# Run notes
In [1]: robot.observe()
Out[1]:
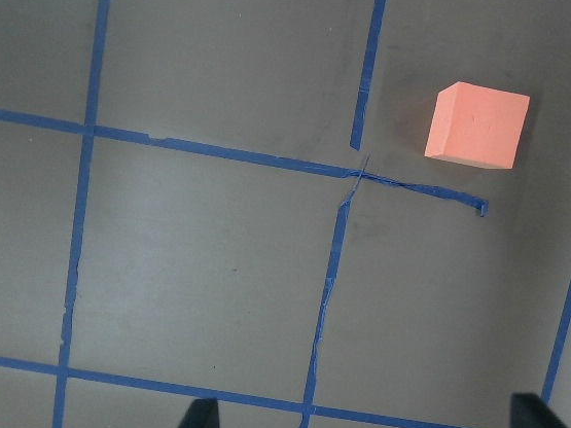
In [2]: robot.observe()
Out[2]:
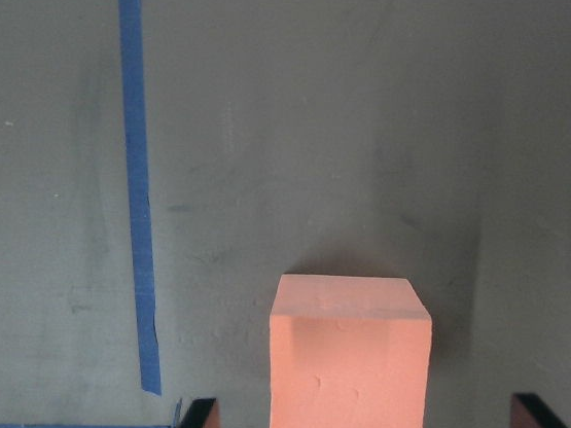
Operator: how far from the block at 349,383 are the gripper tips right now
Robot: ~20 mm.
